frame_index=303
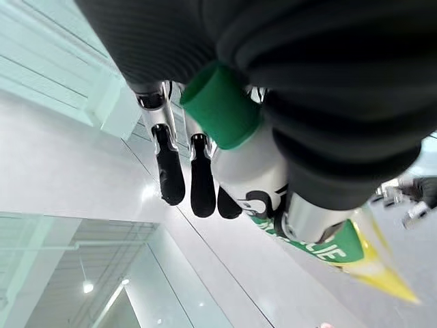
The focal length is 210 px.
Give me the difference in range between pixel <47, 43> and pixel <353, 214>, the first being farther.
1313 mm
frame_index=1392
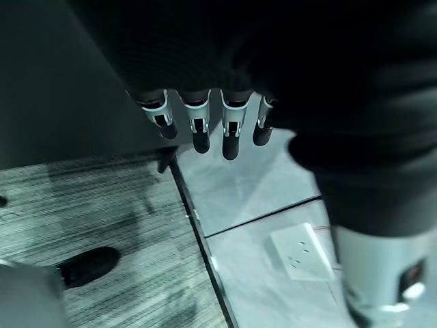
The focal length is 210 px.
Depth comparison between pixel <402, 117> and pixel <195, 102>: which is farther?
pixel <195, 102>
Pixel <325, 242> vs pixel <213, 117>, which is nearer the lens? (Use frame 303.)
pixel <213, 117>
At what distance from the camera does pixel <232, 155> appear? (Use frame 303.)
82 mm
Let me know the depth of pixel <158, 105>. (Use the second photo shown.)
124 mm
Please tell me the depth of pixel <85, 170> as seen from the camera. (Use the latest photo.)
604 mm
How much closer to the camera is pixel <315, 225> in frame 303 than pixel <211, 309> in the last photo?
562 mm
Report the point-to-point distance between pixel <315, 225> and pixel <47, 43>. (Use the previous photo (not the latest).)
2018 mm
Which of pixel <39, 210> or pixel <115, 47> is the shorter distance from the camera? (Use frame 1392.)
pixel <115, 47>
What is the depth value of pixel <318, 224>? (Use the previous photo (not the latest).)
83 mm
